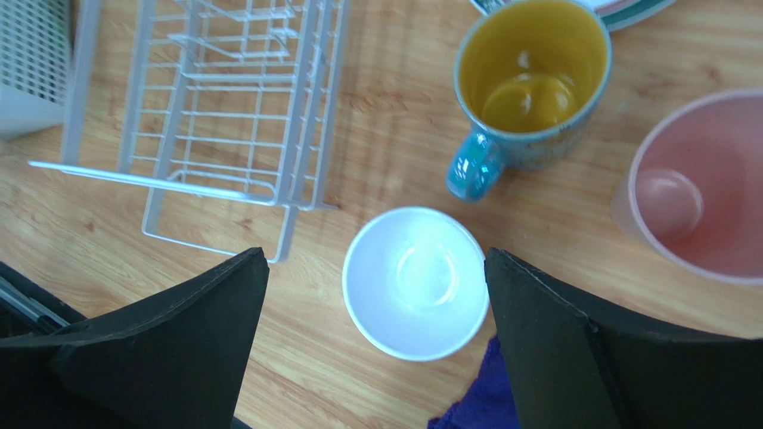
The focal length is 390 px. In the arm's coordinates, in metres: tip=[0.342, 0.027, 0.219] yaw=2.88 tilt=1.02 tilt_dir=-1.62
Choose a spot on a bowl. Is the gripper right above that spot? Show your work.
Bowl: at (414, 288)
Going straight down, the gripper lands at: (451, 255)
Offset right in the picture ~ -0.035 m
Offset up in the picture ~ -0.029 m
Picture right, in the arm's axes = (cos(yaw), sin(yaw)) = (cos(2.88), sin(2.88)) = (-0.966, 0.259)
Picture up, in the arm's axes = (-sin(yaw), cos(yaw)) = (-0.259, -0.966)
Move = offset right * picture right + offset up * picture up = -0.035 * (-0.966, 0.259) + (-0.029) * (-0.259, -0.966) = (0.041, 0.019) m
Goal = tip + move = (0.342, 0.027) + (0.041, 0.019) = (0.383, 0.046) m
Length of the move = sqrt(0.041**2 + 0.019**2) = 0.045 m
Lined up (within 0.02 m)? 0.045 >= 0.02, so no
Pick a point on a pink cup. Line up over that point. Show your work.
Pink cup: at (687, 201)
Going straight down, the gripper lands at: (451, 255)
Offset right in the picture ~ 0.172 m
Offset up in the picture ~ 0.037 m
Picture right, in the arm's axes = (cos(yaw), sin(yaw)) = (cos(2.88), sin(2.88)) = (-0.966, 0.259)
Picture up, in the arm's axes = (-sin(yaw), cos(yaw)) = (-0.259, -0.966)
Move = offset right * picture right + offset up * picture up = 0.172 * (-0.966, 0.259) + 0.037 * (-0.259, -0.966) = (-0.176, 0.009) m
Goal = tip + move = (0.342, 0.027) + (-0.176, 0.009) = (0.166, 0.036) m
Length of the move = sqrt((-0.176)**2 + 0.009**2) = 0.176 m
Lined up to begin with (within 0.02 m)? 0.176 >= 0.02, so no
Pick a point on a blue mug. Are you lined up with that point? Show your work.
Blue mug: at (533, 60)
Going straight down, the gripper lands at: (451, 255)
Offset right in the picture ~ 0.072 m
Offset up in the picture ~ 0.146 m
Picture right, in the arm's axes = (cos(yaw), sin(yaw)) = (cos(2.88), sin(2.88)) = (-0.966, 0.259)
Picture up, in the arm's axes = (-sin(yaw), cos(yaw)) = (-0.259, -0.966)
Move = offset right * picture right + offset up * picture up = 0.072 * (-0.966, 0.259) + 0.146 * (-0.259, -0.966) = (-0.107, -0.122) m
Goal = tip + move = (0.342, 0.027) + (-0.107, -0.122) = (0.235, -0.095) m
Length of the move = sqrt((-0.107)**2 + (-0.122)**2) = 0.162 m
Lined up (within 0.02 m)? 0.162 >= 0.02, so no
